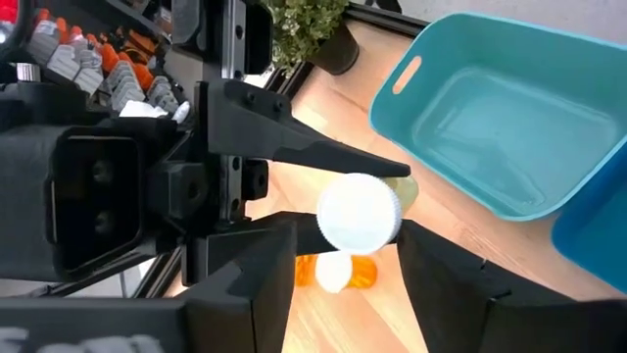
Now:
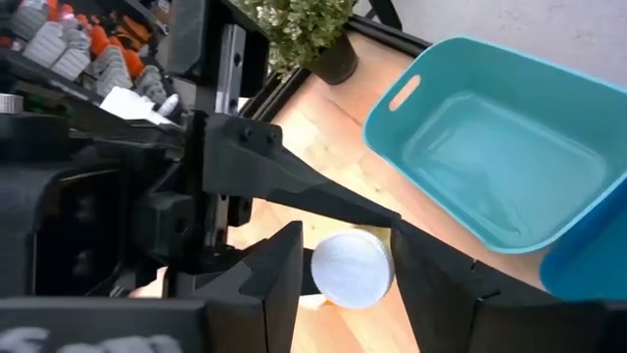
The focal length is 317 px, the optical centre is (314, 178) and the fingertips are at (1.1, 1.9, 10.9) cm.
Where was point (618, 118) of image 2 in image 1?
[623, 76]
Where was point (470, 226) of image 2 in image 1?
[481, 198]
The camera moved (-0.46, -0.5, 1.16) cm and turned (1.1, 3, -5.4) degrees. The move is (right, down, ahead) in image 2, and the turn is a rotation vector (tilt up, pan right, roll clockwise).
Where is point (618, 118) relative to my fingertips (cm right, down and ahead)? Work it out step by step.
Match in image 1: (623, 76)
Lens distortion: small
Without the rotation = (623, 76) rotated by (-1.1, -3, 5.4) degrees = (598, 115)
Shift in x = 598 − 618 = -20 px
Pixels from centre = 598 − 314 = 284 px
Depth = (focal length × move right − pixels from centre × move ahead) / shift = (317 × (-0.46) − 284 × 1.16) / (-20) = (-145.82 − 329.44) / (-20) = -475.26 / (-20) = 23.8 cm
Right of the camera ≈ 23.1 cm
Down from the camera ≈ -4.6 cm
Offset = (right, down, depth) − fingertips = (23.1, -4.6, 23.8) − (1.1, 1.9, 10.9) = (22.0, -6.5, 12.9) cm
Between the fingers? no
